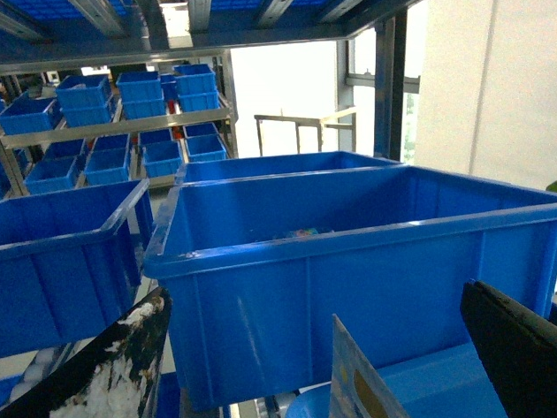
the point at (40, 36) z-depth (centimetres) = 70.1
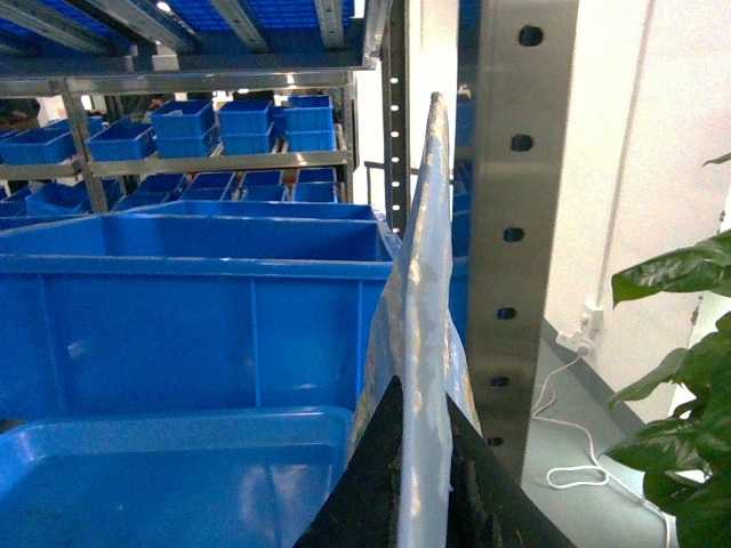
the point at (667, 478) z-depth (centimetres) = 108.4
